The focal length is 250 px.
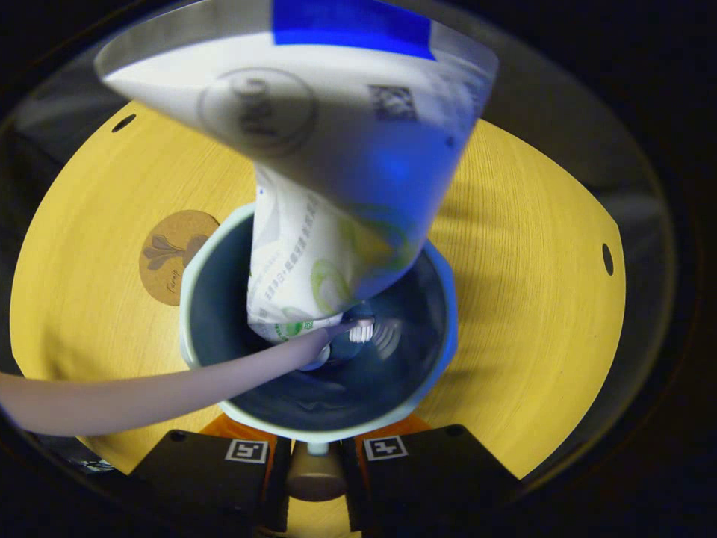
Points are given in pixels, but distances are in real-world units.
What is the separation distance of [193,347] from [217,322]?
1.7 cm

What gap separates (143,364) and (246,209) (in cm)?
17.7

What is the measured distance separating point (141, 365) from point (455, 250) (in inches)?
10.70

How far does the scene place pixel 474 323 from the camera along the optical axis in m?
0.16

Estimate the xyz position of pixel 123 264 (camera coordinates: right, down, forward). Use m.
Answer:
(-0.200, -0.006, 0.133)

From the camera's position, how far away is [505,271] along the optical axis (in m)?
0.18

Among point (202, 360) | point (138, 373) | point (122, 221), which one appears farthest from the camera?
point (122, 221)

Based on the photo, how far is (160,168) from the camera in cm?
16.1

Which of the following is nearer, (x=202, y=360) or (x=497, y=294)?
(x=202, y=360)

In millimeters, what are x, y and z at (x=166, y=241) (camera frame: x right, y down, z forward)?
(-150, -26, 144)

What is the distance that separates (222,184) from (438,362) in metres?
0.20

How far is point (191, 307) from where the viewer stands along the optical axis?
0.06 m

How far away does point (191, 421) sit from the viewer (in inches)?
4.41

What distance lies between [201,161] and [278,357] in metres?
0.22

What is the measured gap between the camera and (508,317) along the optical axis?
0.17 m

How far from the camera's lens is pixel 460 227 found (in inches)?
7.23

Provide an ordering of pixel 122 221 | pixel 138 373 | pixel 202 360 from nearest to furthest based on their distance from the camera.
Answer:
pixel 202 360
pixel 138 373
pixel 122 221

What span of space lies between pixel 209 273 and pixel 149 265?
0.457 feet

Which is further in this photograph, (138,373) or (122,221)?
(122,221)

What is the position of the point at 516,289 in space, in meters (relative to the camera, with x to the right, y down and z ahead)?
(0.140, 0.018, 0.176)

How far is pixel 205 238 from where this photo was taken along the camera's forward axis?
0.15 meters

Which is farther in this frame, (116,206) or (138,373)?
(116,206)

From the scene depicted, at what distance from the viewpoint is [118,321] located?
121mm
